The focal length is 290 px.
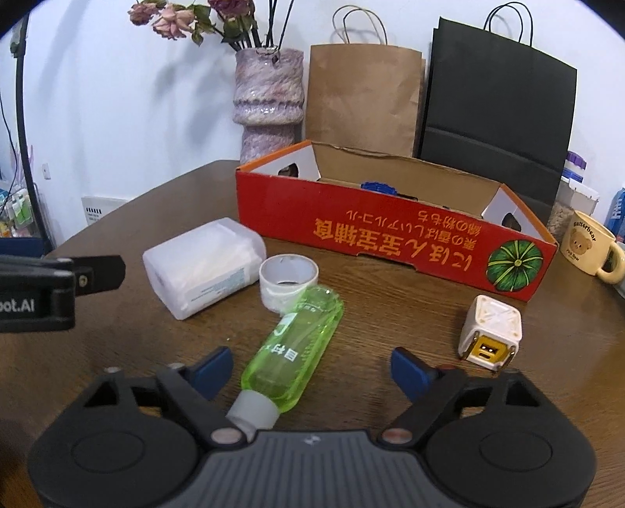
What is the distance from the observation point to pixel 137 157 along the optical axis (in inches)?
27.68

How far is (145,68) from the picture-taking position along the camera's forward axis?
20.88 inches

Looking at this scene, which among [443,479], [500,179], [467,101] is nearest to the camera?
[443,479]

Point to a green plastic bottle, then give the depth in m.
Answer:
(296, 344), 0.154 m

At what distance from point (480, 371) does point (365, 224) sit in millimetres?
160

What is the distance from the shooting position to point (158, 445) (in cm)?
4.7

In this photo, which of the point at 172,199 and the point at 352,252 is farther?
the point at 172,199

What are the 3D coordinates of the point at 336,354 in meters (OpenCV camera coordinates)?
(0.015, 0.047, 0.186)

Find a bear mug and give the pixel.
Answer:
(589, 245)

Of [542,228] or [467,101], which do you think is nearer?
[542,228]

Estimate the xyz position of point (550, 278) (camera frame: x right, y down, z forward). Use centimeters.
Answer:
(31.2, -0.5, 28.9)

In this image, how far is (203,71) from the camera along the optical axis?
51.6cm

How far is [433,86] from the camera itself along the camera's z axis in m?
0.340

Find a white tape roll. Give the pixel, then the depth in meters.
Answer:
[273, 293], 0.204 meters

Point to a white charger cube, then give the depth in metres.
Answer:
[492, 324], 0.168 metres

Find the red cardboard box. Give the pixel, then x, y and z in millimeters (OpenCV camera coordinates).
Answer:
(390, 234), at (70, -44, 256)

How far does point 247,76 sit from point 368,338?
0.461m

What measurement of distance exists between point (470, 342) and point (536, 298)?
16.2cm

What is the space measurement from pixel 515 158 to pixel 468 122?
0.096 m

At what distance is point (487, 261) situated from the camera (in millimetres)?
236

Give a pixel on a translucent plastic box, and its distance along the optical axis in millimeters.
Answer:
(203, 269), 193 millimeters

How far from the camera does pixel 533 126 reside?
0.308m

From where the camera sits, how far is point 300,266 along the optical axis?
0.751 feet
